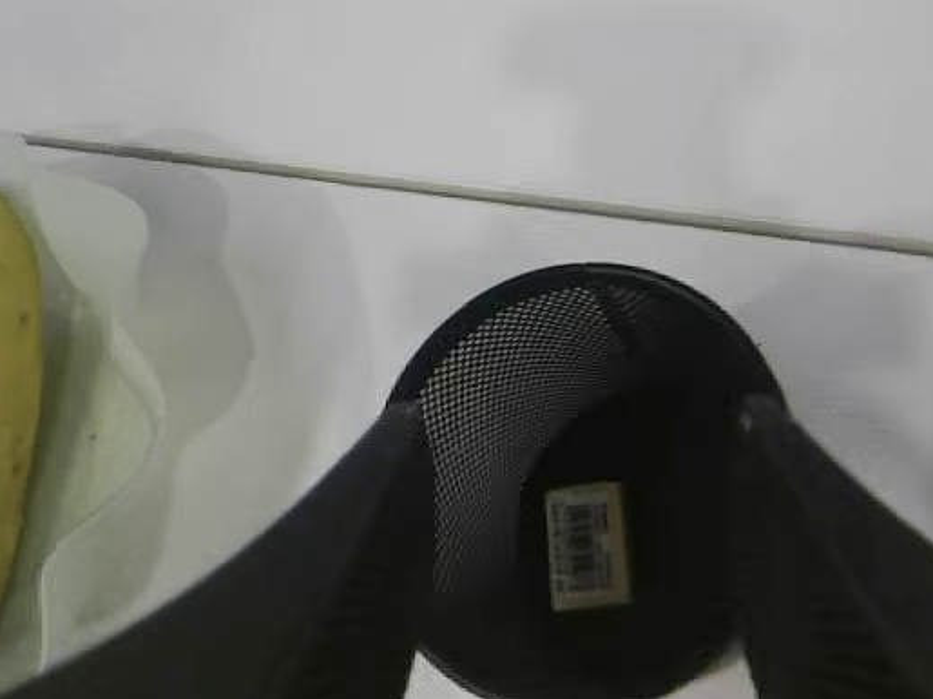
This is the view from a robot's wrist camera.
the eraser range from camera: 25 centimetres.
the pen holder range from camera: 22 centimetres.
true width of the eraser: 2 centimetres.
